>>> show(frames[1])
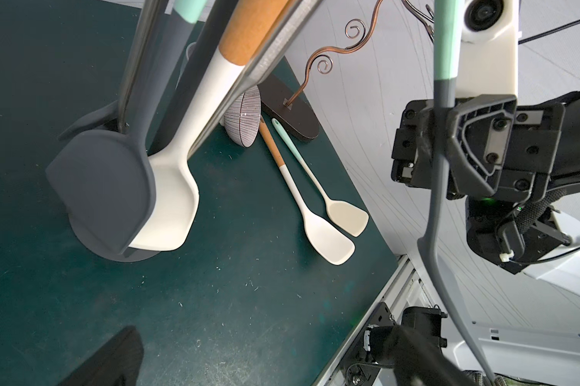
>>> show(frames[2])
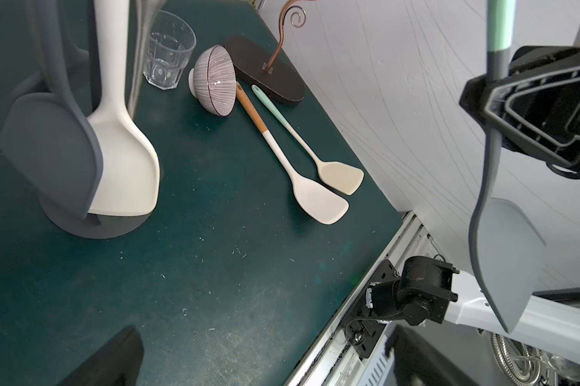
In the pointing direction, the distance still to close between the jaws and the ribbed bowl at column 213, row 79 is 42.0 cm.
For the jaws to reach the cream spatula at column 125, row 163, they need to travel 12.9 cm to the left, 0.5 cm up and 16.2 cm forward.
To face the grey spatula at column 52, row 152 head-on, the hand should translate 17.8 cm to the left and 2.1 cm up.
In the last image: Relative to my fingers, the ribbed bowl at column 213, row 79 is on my left.
